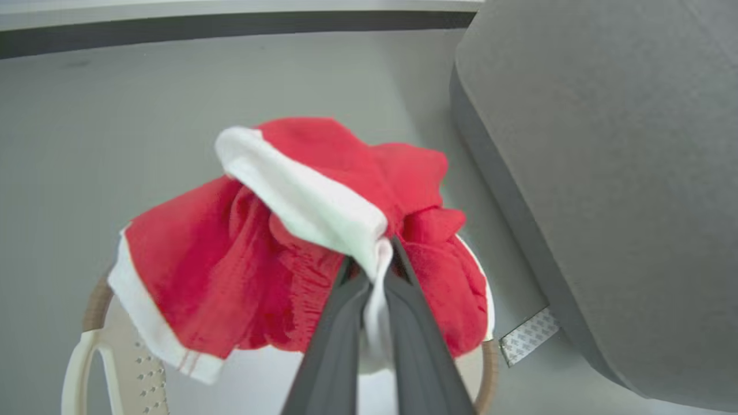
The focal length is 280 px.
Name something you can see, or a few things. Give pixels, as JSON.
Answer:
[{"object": "white band", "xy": [315, 202]}]

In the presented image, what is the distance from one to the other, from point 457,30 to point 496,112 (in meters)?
0.403

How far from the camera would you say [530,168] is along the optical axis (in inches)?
14.03

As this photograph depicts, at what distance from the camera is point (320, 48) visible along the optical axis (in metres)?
0.517

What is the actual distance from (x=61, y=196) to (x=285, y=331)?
40.6 centimetres

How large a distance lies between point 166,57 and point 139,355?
0.441 m

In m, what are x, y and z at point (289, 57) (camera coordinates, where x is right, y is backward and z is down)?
(-0.142, -0.490, -0.287)

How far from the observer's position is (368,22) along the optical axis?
54.6cm

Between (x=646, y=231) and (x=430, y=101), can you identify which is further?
(x=430, y=101)

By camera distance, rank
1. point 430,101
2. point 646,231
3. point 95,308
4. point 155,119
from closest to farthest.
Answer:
point 95,308
point 646,231
point 155,119
point 430,101

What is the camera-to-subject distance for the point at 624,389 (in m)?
0.448

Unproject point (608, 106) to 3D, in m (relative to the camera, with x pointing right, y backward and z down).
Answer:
(0.235, -0.266, -0.112)

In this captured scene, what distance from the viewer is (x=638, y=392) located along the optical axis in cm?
32.1

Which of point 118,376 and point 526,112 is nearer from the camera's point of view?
point 118,376

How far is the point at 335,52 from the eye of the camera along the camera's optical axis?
52.5 cm

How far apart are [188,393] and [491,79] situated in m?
0.504

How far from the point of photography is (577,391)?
0.427 m

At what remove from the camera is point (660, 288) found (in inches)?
10.38
